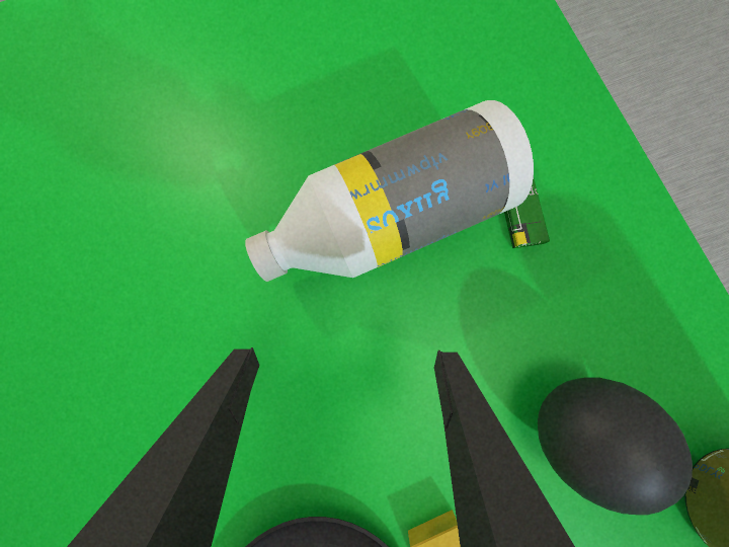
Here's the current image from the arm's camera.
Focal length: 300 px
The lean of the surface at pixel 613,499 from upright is 41 deg.
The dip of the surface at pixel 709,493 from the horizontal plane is 90 deg.
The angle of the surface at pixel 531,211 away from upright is 90 deg.
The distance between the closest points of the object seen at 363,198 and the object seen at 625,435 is 0.110 m.
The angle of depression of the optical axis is 80 deg.
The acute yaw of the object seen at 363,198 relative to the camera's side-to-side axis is 24 deg.
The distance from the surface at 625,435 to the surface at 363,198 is 0.172 m.
